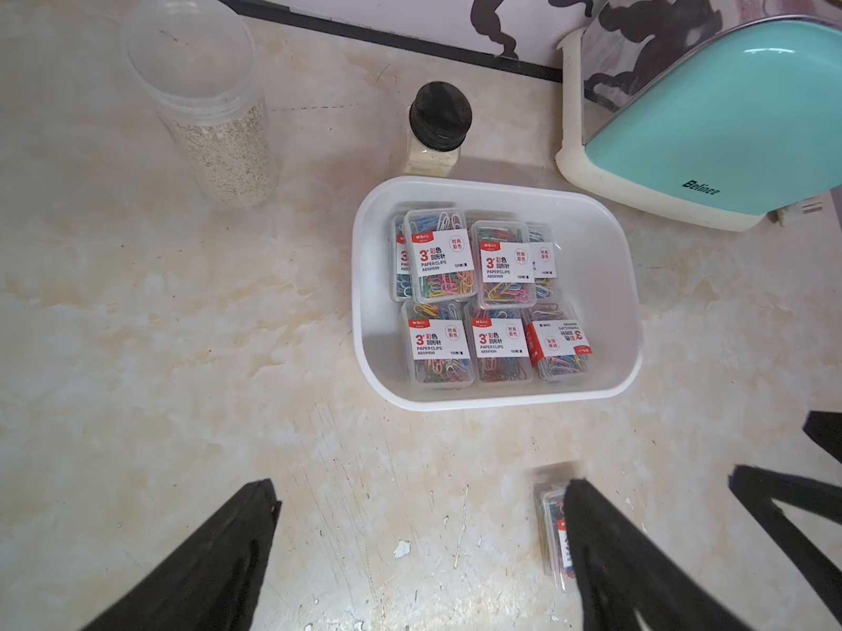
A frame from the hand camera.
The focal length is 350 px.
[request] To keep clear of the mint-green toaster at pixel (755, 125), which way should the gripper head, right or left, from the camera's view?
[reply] left
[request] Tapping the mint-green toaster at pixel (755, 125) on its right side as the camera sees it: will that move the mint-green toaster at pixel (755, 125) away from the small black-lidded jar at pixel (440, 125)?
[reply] no
